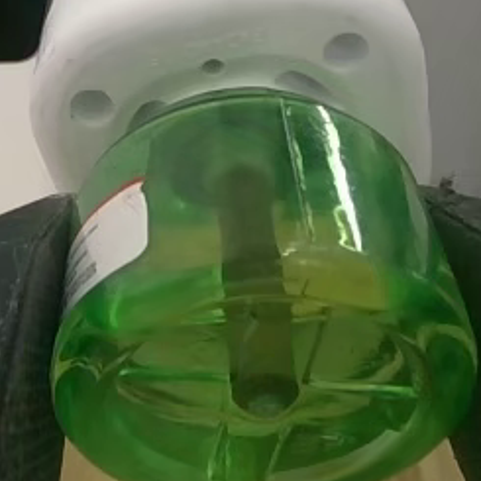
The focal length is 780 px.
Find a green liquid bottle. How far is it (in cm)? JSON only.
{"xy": [266, 344], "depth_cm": 7.1}
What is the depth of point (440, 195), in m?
0.087
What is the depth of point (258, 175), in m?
0.076
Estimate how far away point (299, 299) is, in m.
0.068
